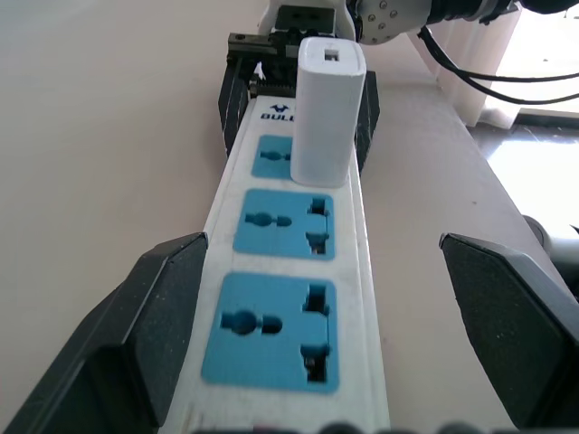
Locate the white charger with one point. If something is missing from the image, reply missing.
(330, 108)
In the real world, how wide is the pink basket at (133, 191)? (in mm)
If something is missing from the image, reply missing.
missing
